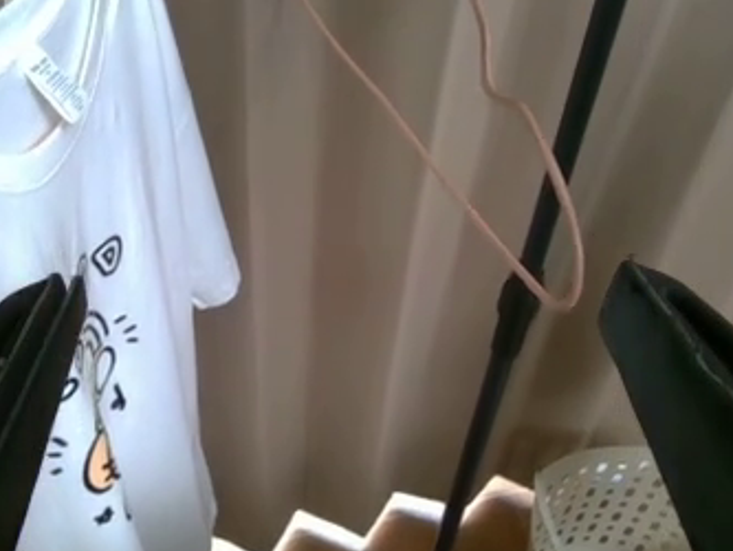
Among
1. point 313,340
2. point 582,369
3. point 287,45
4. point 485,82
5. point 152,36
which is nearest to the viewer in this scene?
point 152,36

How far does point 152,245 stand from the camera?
2.016 ft

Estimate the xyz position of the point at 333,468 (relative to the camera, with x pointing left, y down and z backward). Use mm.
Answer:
(56, 332, -1229)

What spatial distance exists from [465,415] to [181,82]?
2.682ft

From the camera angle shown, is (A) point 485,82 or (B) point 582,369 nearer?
(A) point 485,82

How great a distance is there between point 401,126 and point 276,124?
0.139 meters

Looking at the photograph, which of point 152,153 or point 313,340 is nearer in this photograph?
point 152,153

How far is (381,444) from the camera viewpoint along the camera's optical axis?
45.17 inches

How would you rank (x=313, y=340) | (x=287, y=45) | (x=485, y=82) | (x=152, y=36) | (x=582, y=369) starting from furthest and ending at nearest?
(x=582, y=369)
(x=313, y=340)
(x=485, y=82)
(x=287, y=45)
(x=152, y=36)

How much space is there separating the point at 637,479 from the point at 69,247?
1.040 m

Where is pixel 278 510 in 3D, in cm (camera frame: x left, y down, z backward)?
(15.2, 40.8, -122.6)

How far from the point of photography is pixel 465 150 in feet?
2.996

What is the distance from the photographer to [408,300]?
964 millimetres

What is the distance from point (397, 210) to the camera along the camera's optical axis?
85.6 cm

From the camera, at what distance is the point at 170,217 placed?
2.124ft

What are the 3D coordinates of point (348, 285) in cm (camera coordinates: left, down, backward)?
(2.3, 1.3, -94.2)

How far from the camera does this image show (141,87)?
0.553 meters

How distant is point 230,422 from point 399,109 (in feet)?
1.656

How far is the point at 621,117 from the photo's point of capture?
89.8 cm

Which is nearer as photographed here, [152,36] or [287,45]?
[152,36]

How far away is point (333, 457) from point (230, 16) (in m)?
0.782

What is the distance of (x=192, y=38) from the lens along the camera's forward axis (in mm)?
638

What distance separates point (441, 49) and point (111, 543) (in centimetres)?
54.9
